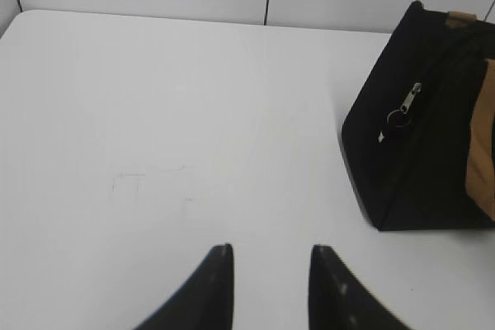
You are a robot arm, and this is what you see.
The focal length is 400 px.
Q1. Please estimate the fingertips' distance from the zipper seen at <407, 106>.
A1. Approximately 28.2 centimetres

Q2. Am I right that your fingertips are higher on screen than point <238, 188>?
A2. No

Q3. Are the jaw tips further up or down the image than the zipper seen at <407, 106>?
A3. Down

